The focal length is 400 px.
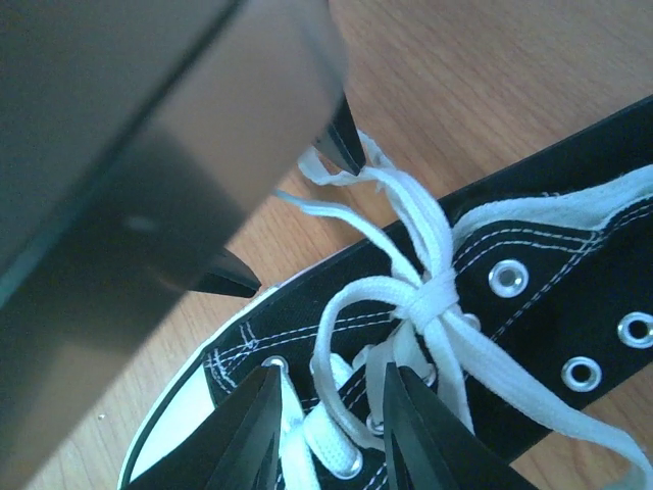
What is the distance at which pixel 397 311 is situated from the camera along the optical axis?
0.320 feet

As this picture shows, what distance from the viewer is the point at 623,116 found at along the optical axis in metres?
0.11

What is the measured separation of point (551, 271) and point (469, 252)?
0.02 m

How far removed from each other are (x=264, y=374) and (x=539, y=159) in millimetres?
101

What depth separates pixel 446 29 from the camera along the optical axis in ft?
0.57

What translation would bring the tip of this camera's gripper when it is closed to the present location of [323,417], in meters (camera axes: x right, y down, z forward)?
(-0.002, 0.014, 0.014)

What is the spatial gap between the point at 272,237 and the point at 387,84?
0.09 m

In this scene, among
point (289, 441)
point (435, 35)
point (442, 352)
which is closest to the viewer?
point (442, 352)

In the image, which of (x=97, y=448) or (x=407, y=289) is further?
(x=97, y=448)

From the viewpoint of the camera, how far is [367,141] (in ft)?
0.55

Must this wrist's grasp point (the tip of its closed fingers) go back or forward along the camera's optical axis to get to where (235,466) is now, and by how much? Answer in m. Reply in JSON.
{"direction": "back", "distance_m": 0.039}

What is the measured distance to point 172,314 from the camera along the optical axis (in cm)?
18.8

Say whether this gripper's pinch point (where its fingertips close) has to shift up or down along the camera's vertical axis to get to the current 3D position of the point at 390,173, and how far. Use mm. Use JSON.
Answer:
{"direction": "up", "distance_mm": 54}

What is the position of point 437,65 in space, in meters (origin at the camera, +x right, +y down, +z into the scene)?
(0.048, -0.078, 0.173)

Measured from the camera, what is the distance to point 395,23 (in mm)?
185

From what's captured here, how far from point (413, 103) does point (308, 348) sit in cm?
11.2

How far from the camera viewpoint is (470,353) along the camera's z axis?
0.287ft

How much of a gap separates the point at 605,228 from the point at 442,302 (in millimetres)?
49

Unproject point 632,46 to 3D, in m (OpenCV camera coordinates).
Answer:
(0.113, -0.074, 0.147)

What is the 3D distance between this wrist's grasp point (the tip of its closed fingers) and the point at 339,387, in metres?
0.02

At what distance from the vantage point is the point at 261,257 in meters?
0.18

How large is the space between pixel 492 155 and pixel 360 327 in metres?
0.09

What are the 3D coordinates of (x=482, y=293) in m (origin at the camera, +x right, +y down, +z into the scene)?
(0.038, 0.012, 0.099)

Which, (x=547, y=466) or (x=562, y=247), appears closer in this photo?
(x=562, y=247)

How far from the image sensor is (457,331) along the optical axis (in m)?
0.09

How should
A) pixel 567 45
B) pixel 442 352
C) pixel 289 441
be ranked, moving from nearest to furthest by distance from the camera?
1. pixel 442 352
2. pixel 289 441
3. pixel 567 45

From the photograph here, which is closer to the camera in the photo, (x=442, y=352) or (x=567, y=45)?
(x=442, y=352)
